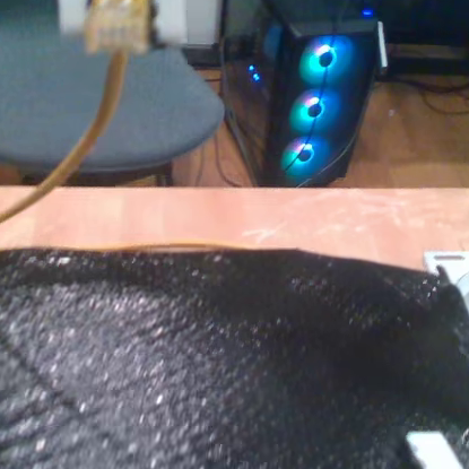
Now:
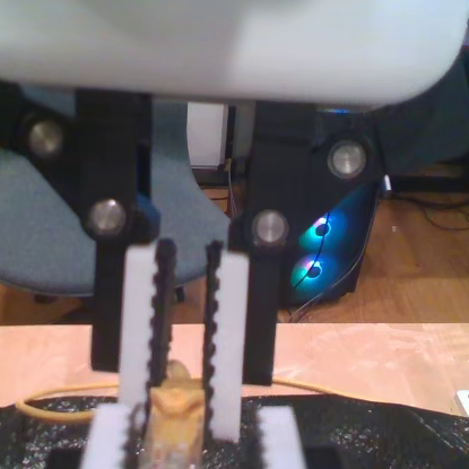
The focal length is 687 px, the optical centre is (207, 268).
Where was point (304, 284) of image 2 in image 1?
[294, 168]
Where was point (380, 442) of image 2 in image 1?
[335, 292]
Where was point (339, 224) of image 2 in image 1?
[332, 104]
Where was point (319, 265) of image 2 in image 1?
[310, 148]
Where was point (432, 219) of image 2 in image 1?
[431, 103]
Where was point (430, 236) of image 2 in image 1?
[427, 121]
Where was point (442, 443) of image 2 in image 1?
[398, 294]
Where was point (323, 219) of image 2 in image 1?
[316, 99]
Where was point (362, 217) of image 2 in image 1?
[356, 97]
